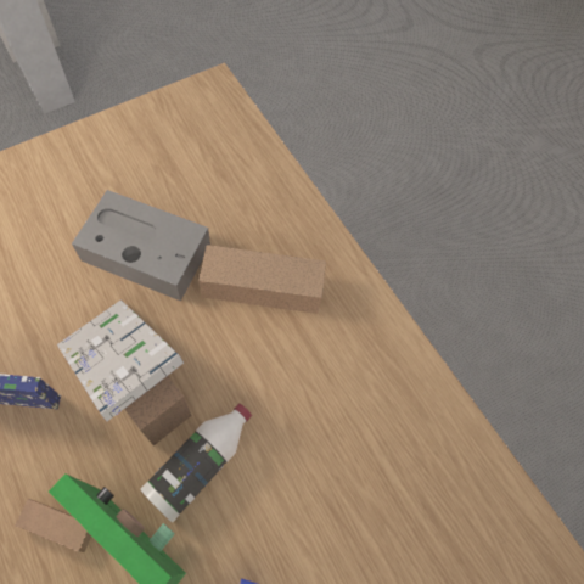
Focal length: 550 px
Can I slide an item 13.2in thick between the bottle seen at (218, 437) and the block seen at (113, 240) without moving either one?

No

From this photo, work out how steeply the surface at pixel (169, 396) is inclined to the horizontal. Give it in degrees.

1 degree

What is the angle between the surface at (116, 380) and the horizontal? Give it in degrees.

36 degrees

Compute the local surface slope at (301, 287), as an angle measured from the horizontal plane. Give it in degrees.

1 degree

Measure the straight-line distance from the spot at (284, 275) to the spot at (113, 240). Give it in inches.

12.4in

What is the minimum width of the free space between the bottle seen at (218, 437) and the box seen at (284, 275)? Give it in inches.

7.6in

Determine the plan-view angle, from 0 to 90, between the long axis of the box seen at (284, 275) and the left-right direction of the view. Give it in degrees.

7 degrees

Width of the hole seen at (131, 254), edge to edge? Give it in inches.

1.4in

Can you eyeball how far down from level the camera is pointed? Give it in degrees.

64 degrees

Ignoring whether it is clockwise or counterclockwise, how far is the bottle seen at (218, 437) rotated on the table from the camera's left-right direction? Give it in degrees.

49 degrees

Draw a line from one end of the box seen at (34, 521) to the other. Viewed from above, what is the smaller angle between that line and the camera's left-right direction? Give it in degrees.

18 degrees

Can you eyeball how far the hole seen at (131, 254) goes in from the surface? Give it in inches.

1.1in

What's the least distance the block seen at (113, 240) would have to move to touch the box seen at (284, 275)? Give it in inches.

0.5in

